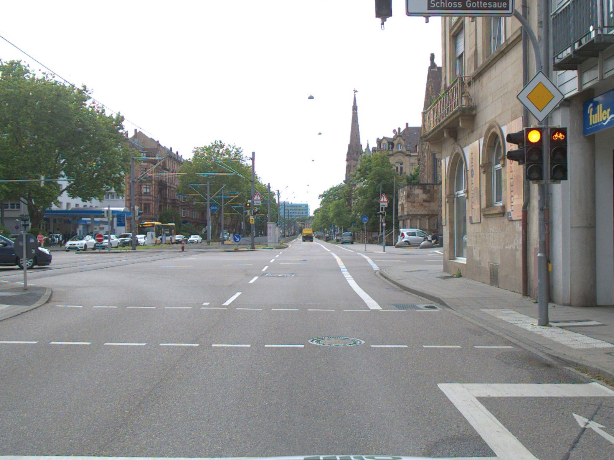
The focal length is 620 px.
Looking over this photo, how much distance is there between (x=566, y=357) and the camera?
733 cm

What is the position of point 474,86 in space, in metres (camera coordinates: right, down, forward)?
(4.80, -3.91, 17.59)

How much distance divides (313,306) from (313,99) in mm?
26005

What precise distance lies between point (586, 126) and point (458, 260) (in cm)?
901

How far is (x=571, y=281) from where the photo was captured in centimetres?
1221

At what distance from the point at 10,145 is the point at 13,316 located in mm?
64277

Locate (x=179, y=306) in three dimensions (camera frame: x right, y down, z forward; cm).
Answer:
(-254, 145, 1236)

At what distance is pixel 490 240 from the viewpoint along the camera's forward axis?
53.9 ft

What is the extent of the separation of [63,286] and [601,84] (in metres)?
13.7

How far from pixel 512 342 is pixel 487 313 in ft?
10.6

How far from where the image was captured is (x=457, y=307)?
1242 centimetres

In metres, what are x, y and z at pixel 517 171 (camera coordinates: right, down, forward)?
(4.84, -1.29, 14.18)

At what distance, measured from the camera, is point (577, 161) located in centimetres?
1207

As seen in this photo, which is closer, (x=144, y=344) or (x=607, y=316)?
(x=144, y=344)

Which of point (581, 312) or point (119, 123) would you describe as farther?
point (119, 123)

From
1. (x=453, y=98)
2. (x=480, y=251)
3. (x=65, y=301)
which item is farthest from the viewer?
(x=453, y=98)

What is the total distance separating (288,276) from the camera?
21.8 m

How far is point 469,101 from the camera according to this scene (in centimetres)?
1754

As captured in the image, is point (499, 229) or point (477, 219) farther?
point (477, 219)

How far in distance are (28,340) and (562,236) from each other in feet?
32.0

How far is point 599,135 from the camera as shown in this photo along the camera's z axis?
12208mm

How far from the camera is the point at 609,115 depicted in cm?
1106

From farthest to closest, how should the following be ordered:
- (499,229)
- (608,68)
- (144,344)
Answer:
(499,229) → (608,68) → (144,344)
